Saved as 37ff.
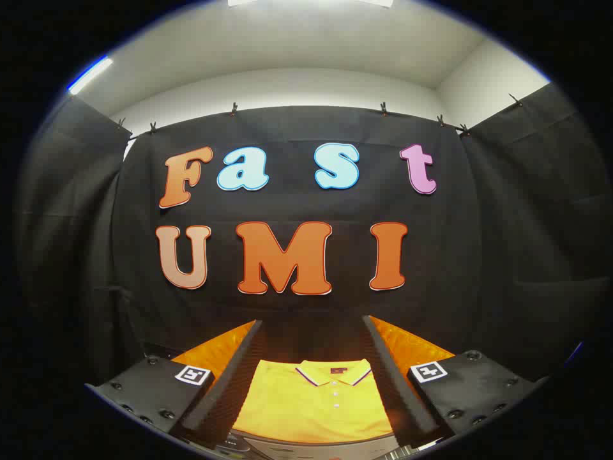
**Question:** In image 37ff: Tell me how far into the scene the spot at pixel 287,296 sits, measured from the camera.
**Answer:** 81.7cm

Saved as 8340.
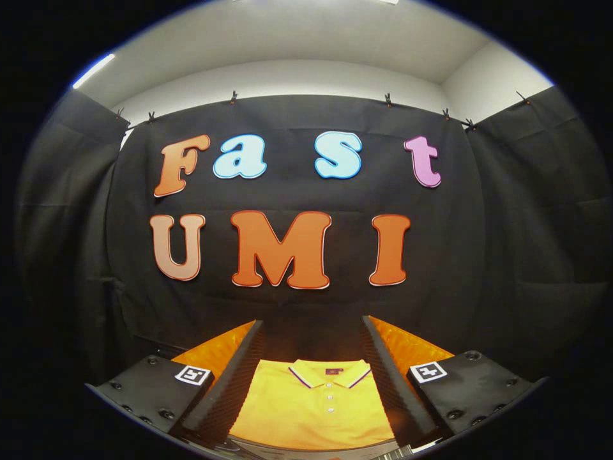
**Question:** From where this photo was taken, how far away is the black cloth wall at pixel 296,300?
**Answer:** 78.1cm

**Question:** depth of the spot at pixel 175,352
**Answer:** 73.9cm

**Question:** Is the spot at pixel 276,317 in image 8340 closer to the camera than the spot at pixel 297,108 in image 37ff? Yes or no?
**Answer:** yes

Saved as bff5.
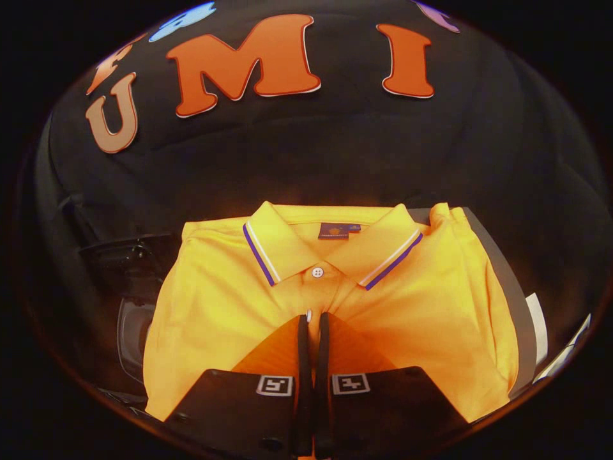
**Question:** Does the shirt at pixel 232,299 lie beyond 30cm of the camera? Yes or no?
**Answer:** no

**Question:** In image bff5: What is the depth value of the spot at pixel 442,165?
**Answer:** 57.5cm

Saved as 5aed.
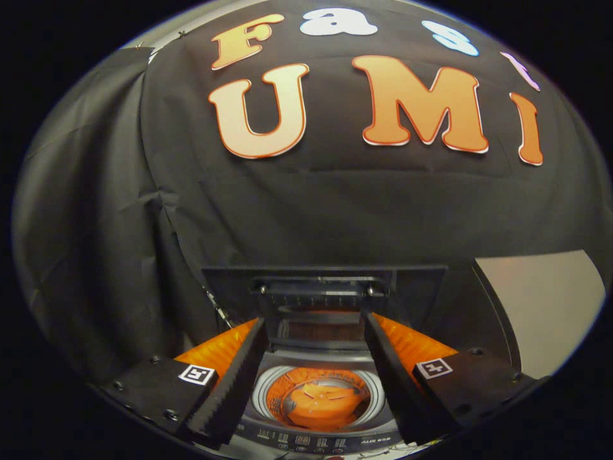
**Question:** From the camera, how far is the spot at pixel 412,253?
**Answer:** 57.3cm

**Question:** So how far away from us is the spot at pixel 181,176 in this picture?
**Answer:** 58.9cm

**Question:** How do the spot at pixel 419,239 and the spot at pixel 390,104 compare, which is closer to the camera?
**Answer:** the spot at pixel 390,104

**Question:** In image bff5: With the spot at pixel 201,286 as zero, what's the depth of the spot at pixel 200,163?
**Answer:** 39.2cm

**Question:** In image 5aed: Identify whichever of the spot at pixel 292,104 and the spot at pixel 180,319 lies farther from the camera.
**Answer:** the spot at pixel 180,319

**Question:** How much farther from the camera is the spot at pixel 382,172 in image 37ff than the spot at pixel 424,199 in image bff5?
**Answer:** 20.1cm

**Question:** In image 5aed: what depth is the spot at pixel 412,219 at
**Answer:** 52.5cm

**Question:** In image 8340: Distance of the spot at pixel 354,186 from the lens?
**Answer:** 81.9cm

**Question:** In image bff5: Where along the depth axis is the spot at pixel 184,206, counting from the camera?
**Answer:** 68.5cm

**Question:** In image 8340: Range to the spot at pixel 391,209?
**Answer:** 82.1cm

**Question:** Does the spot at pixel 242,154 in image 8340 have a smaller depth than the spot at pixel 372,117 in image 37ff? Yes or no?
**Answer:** yes

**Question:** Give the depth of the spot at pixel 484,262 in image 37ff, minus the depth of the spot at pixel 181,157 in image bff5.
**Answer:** 28.6cm

